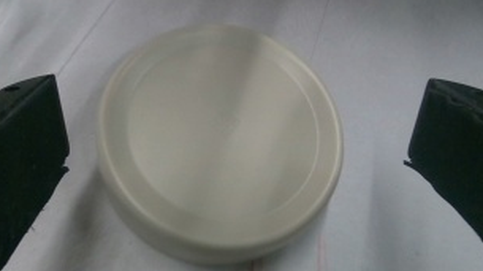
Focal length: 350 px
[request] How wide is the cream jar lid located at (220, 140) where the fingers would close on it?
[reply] approx. 0.078 m
